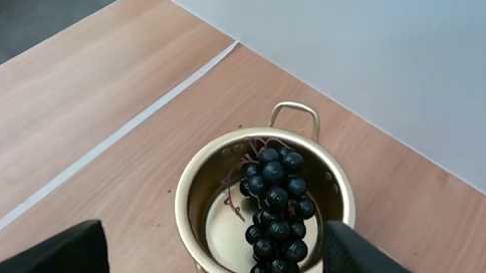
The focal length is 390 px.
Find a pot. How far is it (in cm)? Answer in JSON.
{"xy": [210, 228], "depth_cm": 41.1}
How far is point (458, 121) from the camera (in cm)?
41.2
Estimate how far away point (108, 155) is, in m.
0.464
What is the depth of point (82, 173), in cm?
44.8
